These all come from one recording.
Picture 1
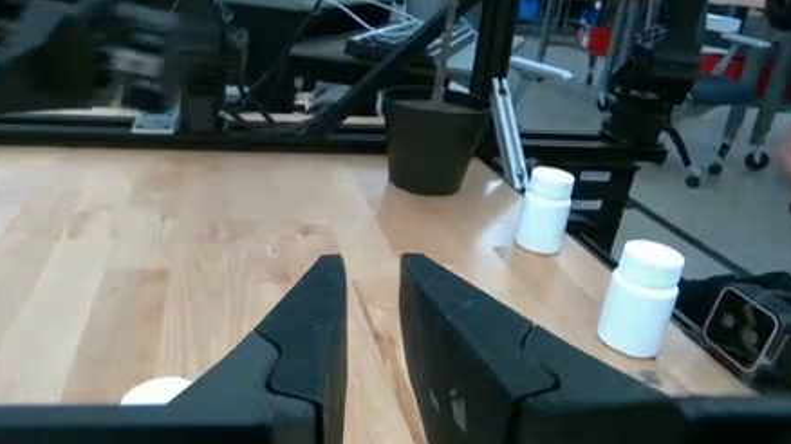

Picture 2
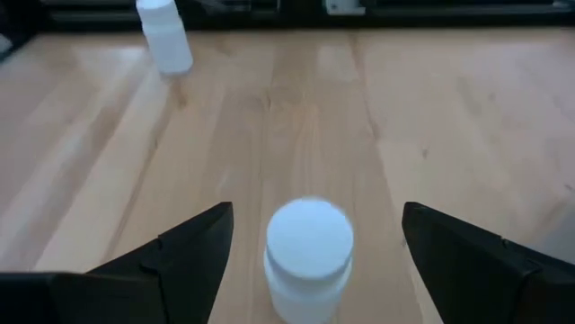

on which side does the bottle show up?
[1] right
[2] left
[2]
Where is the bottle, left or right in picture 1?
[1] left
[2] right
[2]
